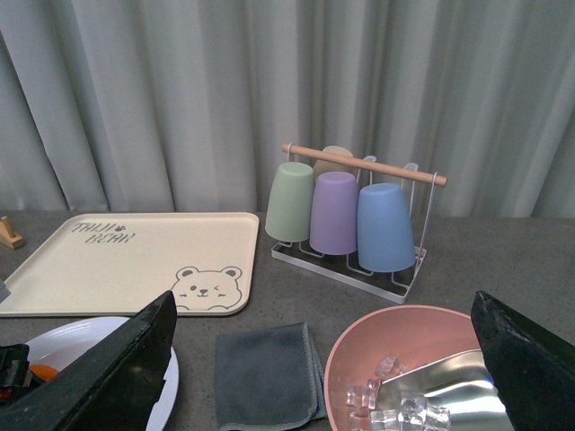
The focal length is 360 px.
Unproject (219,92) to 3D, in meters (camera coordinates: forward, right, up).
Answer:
(0.623, -0.119, 0.224)

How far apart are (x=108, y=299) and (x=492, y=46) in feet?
2.408

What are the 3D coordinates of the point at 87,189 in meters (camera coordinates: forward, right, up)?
(0.748, -0.422, 0.064)

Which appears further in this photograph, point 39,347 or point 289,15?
point 289,15

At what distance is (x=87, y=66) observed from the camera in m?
0.619

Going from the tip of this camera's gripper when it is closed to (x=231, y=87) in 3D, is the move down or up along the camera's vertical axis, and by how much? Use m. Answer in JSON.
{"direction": "up", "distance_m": 0.256}

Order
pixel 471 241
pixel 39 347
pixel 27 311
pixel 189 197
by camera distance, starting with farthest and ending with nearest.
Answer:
pixel 189 197
pixel 471 241
pixel 27 311
pixel 39 347

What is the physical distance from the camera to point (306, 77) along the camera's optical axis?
24.90 inches

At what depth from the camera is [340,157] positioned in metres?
0.530

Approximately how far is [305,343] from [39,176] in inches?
25.79

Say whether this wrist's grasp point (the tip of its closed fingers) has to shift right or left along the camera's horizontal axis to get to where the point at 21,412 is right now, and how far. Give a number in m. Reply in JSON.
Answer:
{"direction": "left", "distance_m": 0.052}

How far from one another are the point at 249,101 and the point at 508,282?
0.530m

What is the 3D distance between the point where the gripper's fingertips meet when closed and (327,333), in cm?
39.2

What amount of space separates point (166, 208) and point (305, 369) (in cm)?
48.8

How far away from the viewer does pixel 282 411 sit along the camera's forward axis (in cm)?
36.8

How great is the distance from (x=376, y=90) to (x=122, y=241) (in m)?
0.550

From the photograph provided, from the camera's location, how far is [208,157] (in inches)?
26.91

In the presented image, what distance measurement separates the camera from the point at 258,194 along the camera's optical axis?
2.507 ft

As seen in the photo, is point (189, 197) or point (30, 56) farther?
point (189, 197)

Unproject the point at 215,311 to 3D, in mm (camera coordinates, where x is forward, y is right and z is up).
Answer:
(502, -102, -128)

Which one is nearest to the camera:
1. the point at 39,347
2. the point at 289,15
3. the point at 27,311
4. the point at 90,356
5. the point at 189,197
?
the point at 90,356

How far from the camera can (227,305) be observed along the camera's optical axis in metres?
0.511

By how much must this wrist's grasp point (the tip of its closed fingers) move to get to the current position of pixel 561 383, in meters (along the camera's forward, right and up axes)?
(-0.029, 0.047, -0.011)

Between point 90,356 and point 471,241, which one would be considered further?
point 471,241

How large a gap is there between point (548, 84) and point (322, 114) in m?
0.395

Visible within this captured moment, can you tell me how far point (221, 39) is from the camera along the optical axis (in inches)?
23.02

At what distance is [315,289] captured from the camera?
54.0 cm
